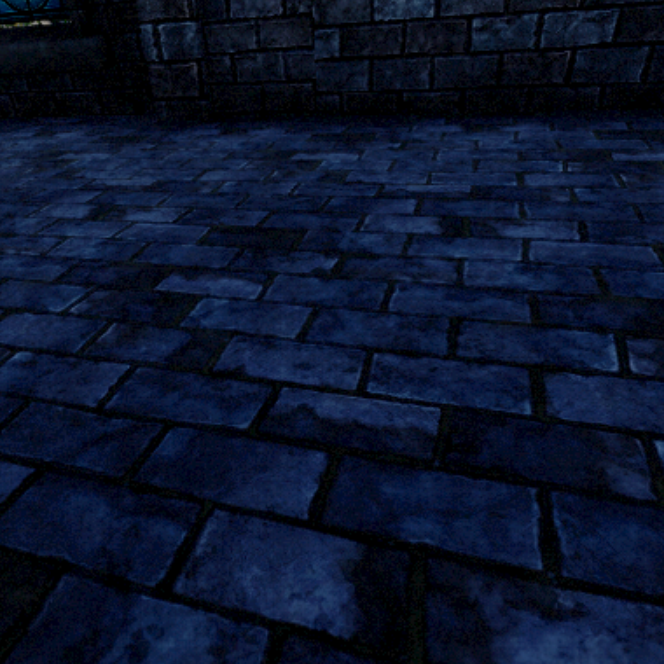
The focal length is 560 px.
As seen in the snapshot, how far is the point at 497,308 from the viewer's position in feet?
5.16

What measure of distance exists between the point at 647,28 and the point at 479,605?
11.4ft

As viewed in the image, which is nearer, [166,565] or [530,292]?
[166,565]

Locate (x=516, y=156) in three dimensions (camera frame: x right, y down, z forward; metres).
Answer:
(0.85, -0.83, 2.79)

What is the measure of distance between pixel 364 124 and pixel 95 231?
198 centimetres

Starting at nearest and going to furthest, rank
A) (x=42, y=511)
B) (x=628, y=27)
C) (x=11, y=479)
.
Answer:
(x=42, y=511) → (x=11, y=479) → (x=628, y=27)

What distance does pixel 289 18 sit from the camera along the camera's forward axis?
359 cm

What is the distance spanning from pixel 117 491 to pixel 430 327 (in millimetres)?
874

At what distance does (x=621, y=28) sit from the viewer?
10.8 ft

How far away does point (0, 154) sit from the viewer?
3.45 meters

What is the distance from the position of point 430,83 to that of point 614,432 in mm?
3024

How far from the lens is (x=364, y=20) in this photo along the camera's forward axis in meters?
3.52

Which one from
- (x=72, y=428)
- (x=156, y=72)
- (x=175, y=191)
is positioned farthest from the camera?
(x=156, y=72)

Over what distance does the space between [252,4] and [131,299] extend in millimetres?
2760

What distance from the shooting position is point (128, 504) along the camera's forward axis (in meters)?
0.99

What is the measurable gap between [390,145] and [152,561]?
266 centimetres

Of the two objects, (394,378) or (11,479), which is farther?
(394,378)

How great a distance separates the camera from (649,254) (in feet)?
6.00

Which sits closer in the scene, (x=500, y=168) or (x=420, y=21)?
(x=500, y=168)

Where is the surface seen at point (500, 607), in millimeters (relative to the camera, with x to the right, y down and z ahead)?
(240, 401, 835)

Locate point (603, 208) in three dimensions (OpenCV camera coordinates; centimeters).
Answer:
(97, -44, 216)

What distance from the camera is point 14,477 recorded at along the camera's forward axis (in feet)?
3.44

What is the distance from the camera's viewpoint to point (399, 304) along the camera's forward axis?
1.61m
